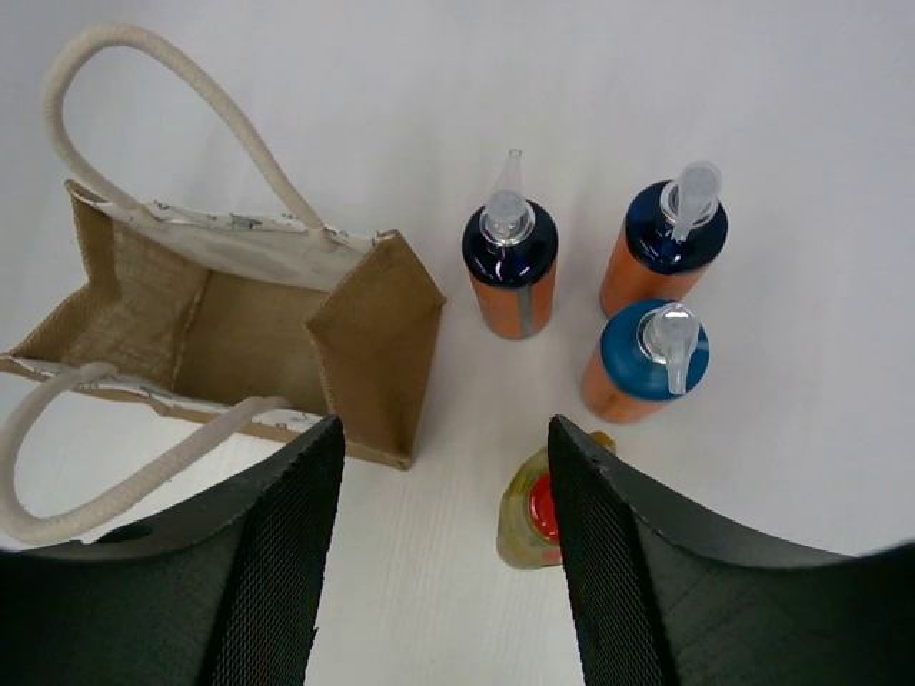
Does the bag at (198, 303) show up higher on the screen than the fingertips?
yes
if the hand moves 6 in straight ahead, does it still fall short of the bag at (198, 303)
yes
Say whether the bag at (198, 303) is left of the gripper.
yes
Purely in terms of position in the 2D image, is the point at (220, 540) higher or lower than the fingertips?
lower
